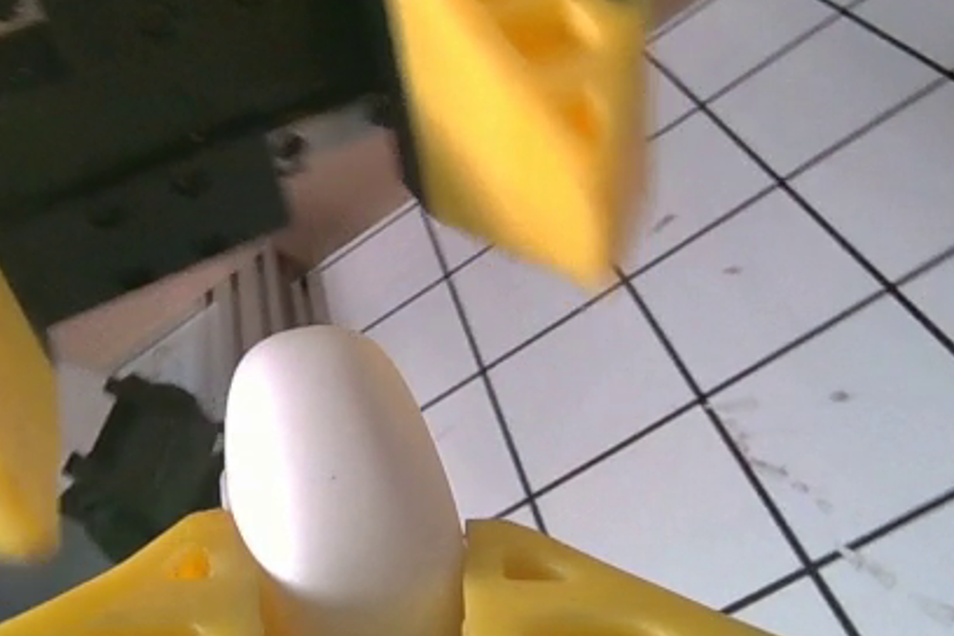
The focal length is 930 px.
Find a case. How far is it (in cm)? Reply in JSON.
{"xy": [335, 485], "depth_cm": 8.1}
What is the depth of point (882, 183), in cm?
46.9
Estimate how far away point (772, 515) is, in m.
0.393
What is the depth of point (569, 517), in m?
0.455
